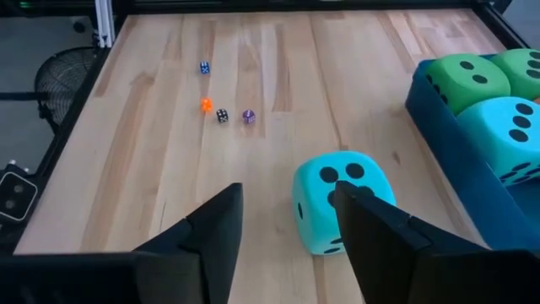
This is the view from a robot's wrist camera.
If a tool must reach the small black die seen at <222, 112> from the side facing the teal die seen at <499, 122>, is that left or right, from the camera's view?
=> right
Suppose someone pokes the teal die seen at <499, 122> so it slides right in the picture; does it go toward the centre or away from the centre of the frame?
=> away from the centre
